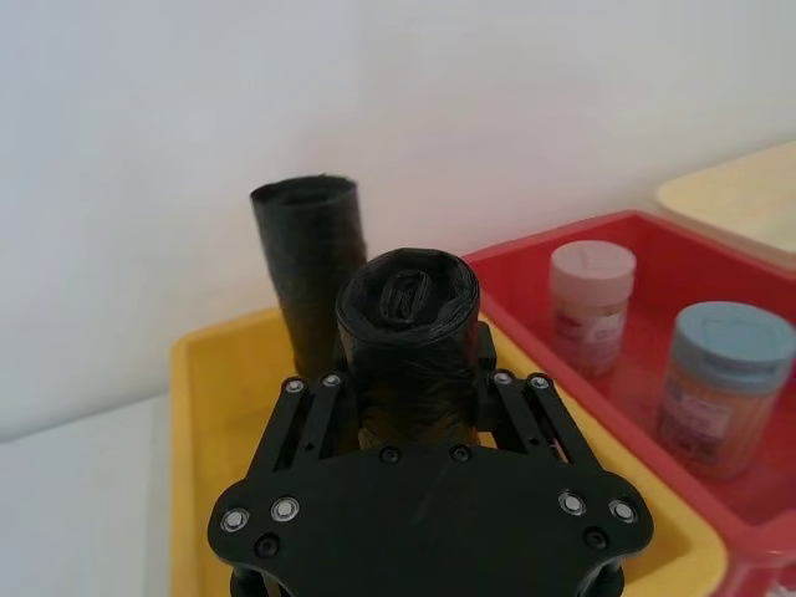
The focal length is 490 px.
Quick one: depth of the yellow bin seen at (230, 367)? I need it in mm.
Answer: The camera sees the yellow bin seen at (230, 367) at a depth of 324 mm.
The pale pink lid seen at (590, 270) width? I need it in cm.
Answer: The pale pink lid seen at (590, 270) measures 4.7 cm across.
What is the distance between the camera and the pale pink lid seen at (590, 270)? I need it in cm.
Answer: The depth of the pale pink lid seen at (590, 270) is 29.9 cm.
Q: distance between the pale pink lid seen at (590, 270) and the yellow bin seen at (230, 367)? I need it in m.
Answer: Going straight from the pale pink lid seen at (590, 270) to the yellow bin seen at (230, 367) covers 0.238 m.
